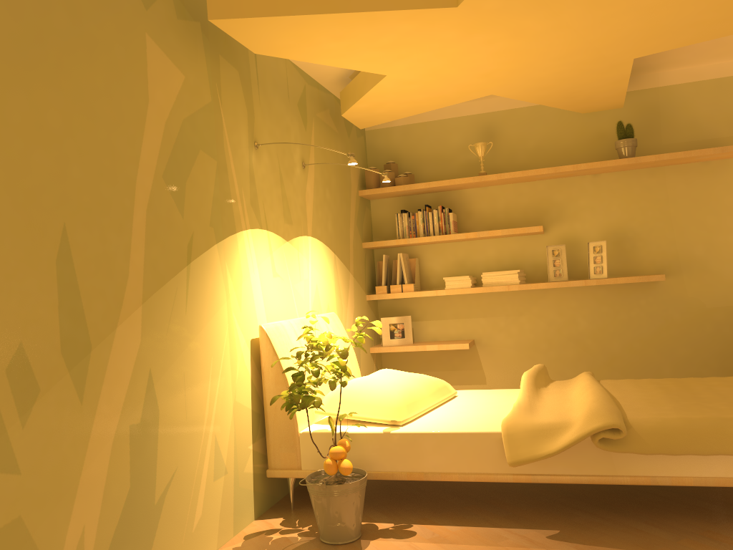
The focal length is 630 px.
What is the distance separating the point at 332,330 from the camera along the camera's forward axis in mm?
3773

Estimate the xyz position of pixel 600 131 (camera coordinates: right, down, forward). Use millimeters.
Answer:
(1699, -1043, 4615)

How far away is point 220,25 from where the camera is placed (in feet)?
8.60

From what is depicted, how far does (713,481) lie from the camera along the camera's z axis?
2.44m

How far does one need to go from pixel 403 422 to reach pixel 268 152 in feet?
5.11

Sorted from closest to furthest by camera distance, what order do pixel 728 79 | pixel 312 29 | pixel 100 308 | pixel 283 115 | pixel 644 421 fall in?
pixel 100 308
pixel 644 421
pixel 312 29
pixel 283 115
pixel 728 79

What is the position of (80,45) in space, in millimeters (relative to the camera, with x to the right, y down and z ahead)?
(-929, -745, 2062)

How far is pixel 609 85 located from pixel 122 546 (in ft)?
11.6

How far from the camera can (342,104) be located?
13.4ft

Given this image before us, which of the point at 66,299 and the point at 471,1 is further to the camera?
the point at 471,1

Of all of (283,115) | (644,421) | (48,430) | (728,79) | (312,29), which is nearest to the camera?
(48,430)

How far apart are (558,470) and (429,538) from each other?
60 centimetres

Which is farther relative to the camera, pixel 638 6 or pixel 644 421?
pixel 638 6

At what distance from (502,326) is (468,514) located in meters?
2.21

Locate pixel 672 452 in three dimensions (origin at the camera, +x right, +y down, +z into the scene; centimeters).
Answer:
(117, 68, 243)

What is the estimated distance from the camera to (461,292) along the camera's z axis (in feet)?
15.1

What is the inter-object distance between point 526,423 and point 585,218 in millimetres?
2446

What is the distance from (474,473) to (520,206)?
2578 mm

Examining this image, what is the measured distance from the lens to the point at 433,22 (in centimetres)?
275

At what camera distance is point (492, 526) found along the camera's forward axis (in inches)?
104

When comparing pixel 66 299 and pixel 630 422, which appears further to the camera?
pixel 630 422

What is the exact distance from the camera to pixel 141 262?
2.28 m

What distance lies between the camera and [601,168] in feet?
14.4
